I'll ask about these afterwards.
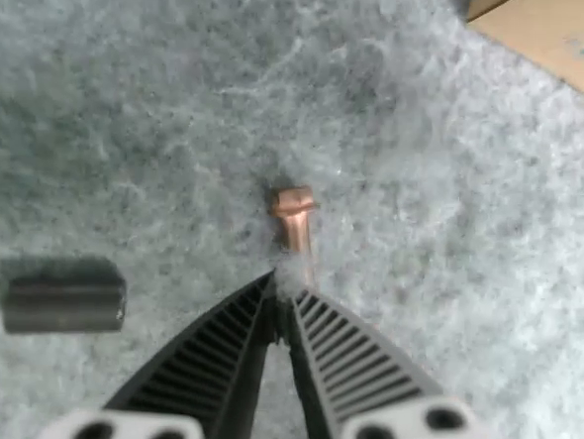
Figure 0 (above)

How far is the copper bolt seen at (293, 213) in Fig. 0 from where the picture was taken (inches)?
6.7 inches.
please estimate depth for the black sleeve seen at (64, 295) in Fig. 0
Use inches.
5.7 inches.
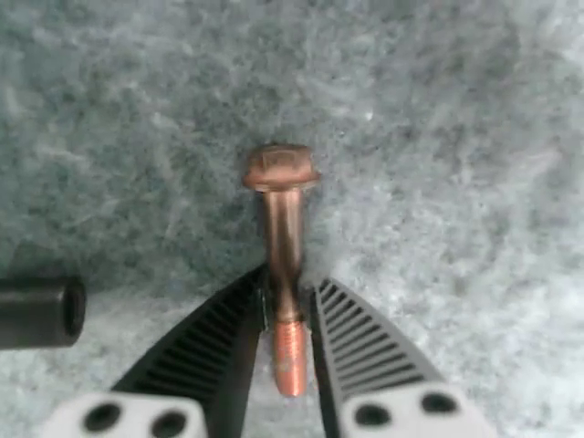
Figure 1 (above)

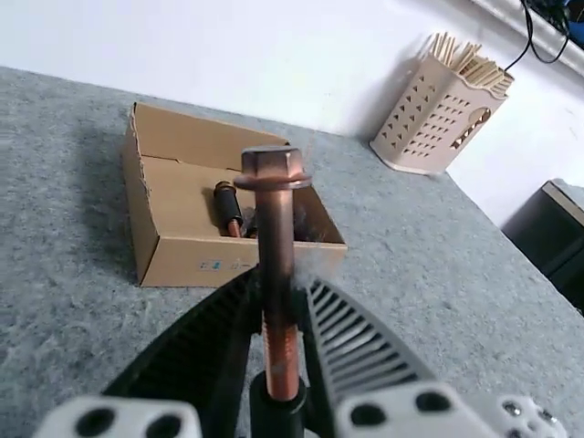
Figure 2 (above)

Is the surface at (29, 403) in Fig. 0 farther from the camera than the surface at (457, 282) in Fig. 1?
Yep.
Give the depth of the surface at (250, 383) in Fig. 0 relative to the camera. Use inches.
4.0 inches.
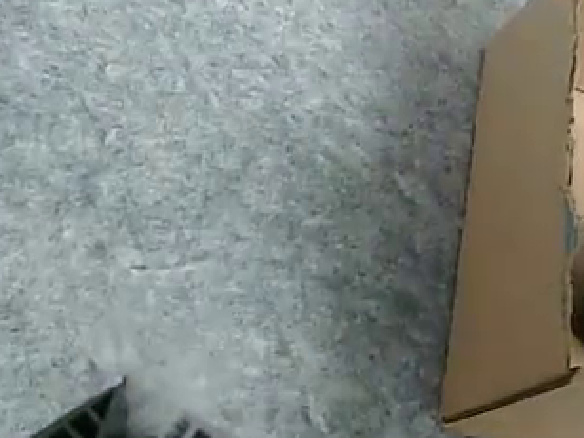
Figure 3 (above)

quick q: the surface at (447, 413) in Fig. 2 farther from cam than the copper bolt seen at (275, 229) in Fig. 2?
Nope.
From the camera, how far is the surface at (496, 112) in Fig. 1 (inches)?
4.8 inches.
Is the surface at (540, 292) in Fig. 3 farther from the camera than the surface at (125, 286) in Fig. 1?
Yep.
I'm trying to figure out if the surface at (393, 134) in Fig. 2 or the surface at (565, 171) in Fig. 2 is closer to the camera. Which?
The surface at (393, 134) in Fig. 2.
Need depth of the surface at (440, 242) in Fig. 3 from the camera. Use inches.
10.9 inches.
